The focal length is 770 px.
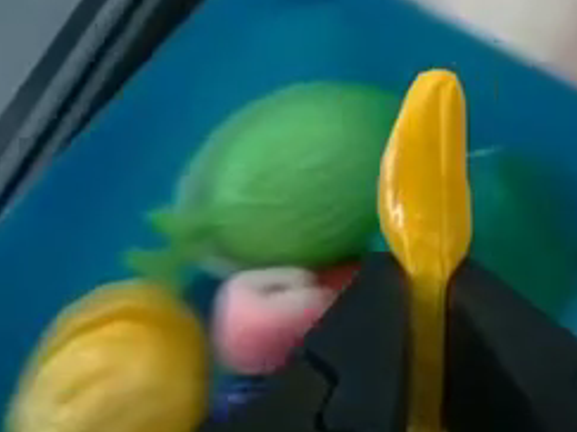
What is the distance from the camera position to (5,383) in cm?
21.9

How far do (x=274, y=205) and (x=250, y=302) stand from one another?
2.6 cm

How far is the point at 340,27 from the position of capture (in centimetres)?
21.5

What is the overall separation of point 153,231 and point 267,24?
2.59 inches

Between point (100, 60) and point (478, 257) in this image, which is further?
point (100, 60)

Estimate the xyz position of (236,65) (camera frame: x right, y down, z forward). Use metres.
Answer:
(-0.014, -0.042, 0.214)

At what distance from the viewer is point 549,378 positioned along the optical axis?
6.8 cm

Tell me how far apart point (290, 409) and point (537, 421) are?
2.0cm

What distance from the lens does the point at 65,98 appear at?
0.283 meters

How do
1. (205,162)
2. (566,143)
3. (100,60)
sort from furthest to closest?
1. (100,60)
2. (205,162)
3. (566,143)

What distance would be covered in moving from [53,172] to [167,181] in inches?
1.25

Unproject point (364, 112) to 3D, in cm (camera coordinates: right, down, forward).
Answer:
(2.1, -2.8, 20.4)

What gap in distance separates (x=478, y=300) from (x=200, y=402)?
0.431 ft

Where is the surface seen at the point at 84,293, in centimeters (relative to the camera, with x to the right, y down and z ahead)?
(-5.6, 2.1, 22.0)

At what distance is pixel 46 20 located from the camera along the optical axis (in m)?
1.711

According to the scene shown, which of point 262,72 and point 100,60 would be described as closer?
point 262,72

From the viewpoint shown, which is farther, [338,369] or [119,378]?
[119,378]

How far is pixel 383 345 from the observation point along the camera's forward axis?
7.6cm

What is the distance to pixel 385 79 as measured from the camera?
0.219 meters

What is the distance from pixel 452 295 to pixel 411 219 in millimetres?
15

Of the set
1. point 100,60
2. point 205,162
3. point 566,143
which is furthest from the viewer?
point 100,60

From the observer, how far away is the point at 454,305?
8.8cm

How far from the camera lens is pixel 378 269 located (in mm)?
100
